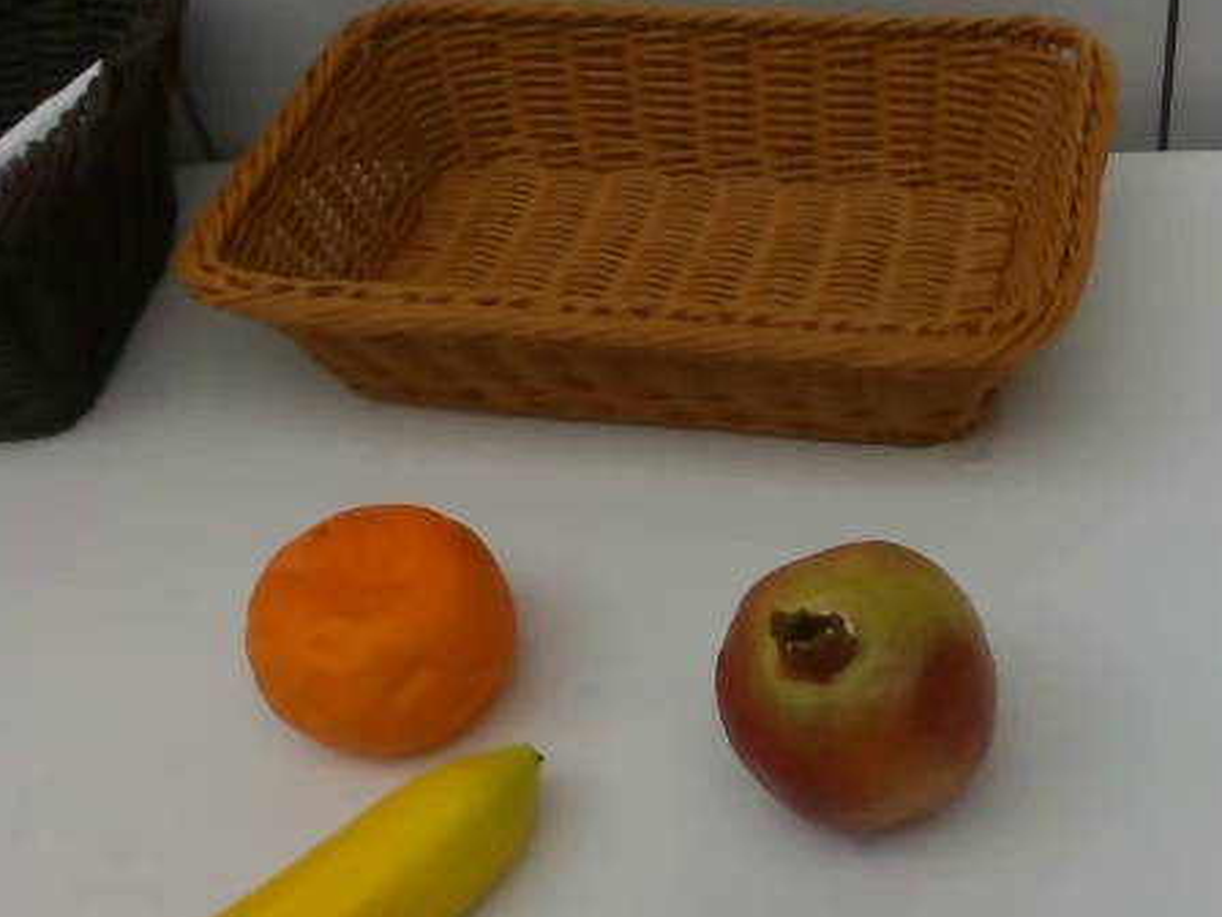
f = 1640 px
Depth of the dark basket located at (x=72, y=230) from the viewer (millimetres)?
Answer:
579mm
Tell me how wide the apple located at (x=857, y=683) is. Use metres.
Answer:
0.070m
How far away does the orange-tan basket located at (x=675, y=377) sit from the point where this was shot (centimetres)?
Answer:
53.5cm
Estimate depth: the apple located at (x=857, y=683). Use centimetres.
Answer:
39.7cm
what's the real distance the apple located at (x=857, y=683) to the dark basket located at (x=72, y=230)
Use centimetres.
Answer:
36.2cm
